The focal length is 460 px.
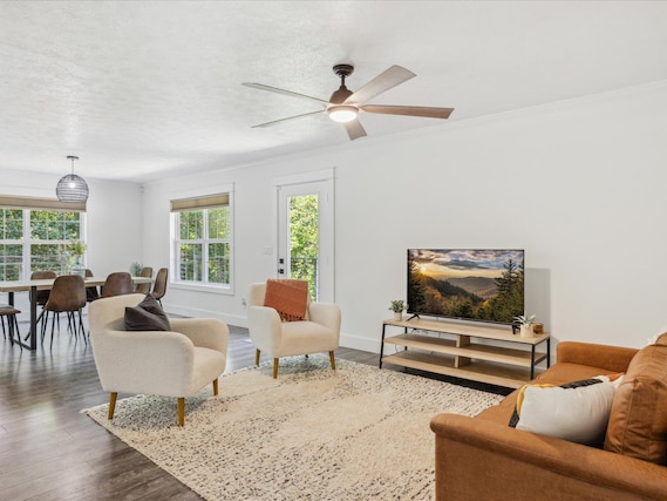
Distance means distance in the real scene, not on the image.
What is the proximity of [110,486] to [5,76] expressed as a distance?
2797mm

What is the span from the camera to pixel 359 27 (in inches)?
97.0

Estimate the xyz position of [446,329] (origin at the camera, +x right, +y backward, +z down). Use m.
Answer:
(0.99, -4.07, 0.69)

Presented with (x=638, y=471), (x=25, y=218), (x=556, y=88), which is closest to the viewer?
(x=638, y=471)

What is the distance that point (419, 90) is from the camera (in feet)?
11.6

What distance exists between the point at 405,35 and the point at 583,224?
7.43ft

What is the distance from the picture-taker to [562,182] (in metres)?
3.89

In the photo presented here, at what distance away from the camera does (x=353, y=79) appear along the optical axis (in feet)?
10.5

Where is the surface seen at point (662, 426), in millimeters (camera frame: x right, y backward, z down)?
(979, -1390, 523)

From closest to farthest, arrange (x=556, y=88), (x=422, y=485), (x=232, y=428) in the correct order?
(x=422, y=485) → (x=232, y=428) → (x=556, y=88)

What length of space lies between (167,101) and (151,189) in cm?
506

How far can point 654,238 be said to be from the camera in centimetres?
349

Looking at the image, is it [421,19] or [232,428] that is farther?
[232,428]

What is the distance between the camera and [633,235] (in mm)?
3567

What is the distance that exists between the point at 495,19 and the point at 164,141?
12.5 feet

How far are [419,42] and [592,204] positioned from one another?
6.85 feet

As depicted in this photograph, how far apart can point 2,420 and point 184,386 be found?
134 centimetres

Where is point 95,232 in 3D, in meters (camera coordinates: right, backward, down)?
(-4.16, -7.87, -0.31)

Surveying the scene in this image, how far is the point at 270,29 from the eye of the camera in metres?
2.48

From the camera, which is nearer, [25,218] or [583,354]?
[583,354]

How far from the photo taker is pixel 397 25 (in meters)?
2.46

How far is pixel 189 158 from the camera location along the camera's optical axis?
6139mm
